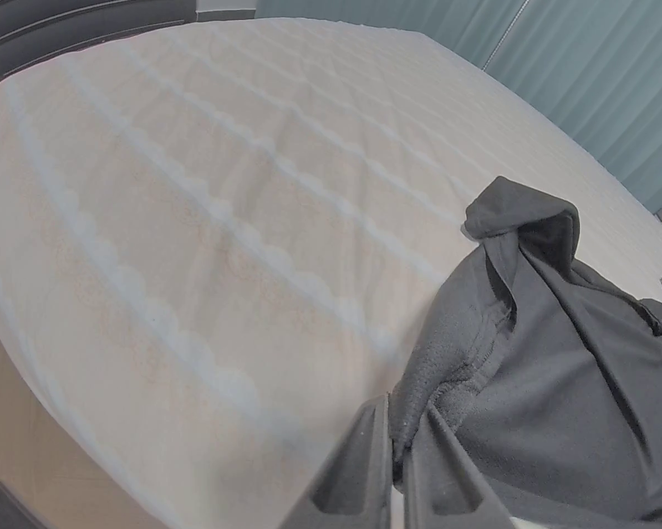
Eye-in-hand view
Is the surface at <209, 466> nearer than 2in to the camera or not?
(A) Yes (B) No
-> B
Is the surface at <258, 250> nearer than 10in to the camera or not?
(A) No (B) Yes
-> B
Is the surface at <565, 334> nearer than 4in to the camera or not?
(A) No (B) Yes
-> A
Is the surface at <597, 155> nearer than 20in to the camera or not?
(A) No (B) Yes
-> A
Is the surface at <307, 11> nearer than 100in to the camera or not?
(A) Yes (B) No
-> A
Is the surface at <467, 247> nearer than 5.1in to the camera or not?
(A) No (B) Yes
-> A
